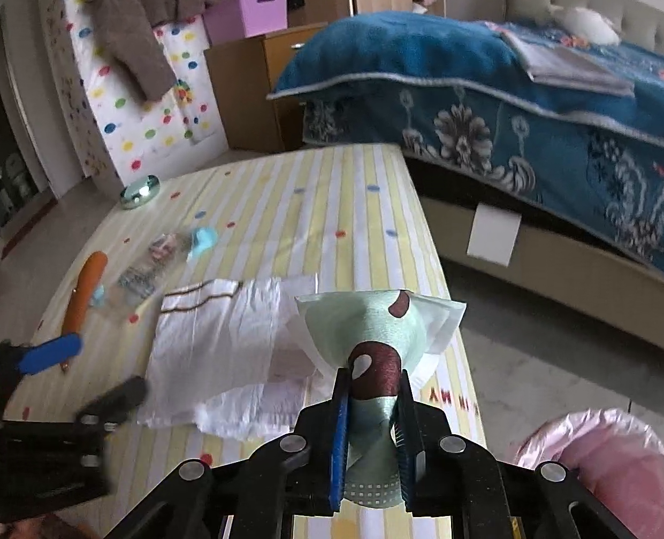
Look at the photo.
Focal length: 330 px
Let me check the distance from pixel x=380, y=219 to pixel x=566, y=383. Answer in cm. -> Roughly 58.2 centimeters in a straight line.
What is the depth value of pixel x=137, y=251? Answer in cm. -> About 34.6 centimeters.
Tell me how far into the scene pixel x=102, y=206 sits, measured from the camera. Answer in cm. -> The depth is 163.2 centimeters.
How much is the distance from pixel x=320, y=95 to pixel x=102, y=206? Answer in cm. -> 177.9 centimeters
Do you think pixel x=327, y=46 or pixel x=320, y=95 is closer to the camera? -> That would be pixel x=327, y=46.
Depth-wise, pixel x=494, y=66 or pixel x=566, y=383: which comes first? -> The nearer one is pixel x=494, y=66.
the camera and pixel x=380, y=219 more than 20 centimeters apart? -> Yes
